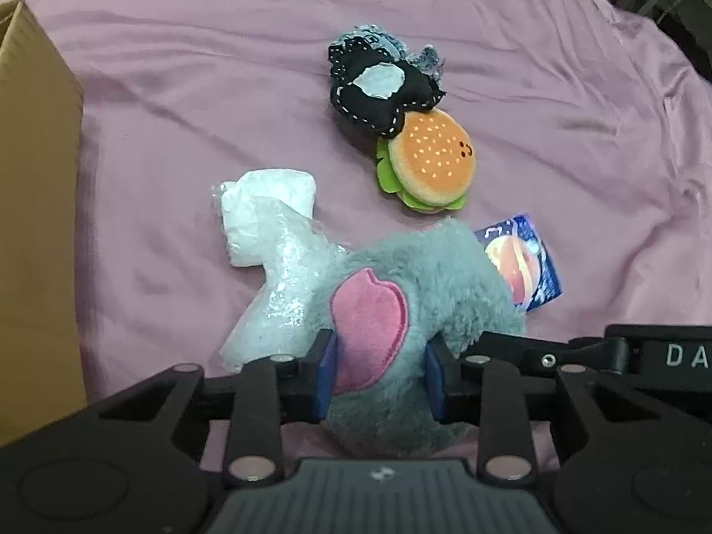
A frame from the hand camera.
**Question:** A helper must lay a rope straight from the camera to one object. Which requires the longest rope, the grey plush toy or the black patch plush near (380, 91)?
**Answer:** the black patch plush

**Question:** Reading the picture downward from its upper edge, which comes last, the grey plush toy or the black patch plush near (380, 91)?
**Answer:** the grey plush toy

